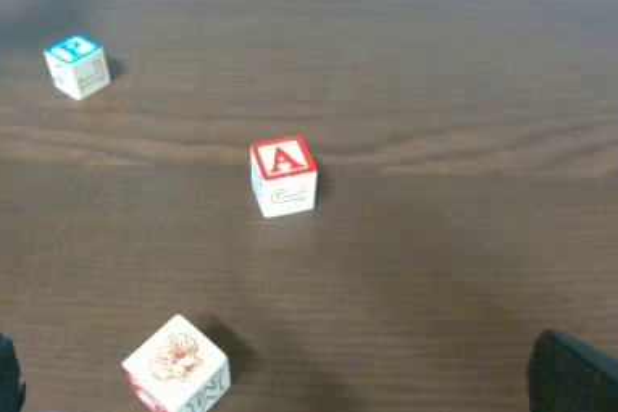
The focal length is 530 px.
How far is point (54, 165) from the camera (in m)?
0.32
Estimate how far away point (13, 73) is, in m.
0.39
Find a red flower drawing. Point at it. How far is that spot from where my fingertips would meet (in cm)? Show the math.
Where the fingertips would meet: pixel (265, 374), depth ≈ 9.5 cm
Red flower drawing: pixel (178, 372), depth ≈ 20.2 cm
Ahead = object depth − fingertip depth = 20.2 − 9.5 = 10.7 cm
Right of the fingertips ≈ -3.4 cm
Down from the fingertips ≈ 3.9 cm
Distance = √(ahead² + right² + down²) = √(10.7² + (-3.4)² + 3.9²) = 11.9 cm
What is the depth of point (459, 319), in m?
0.25
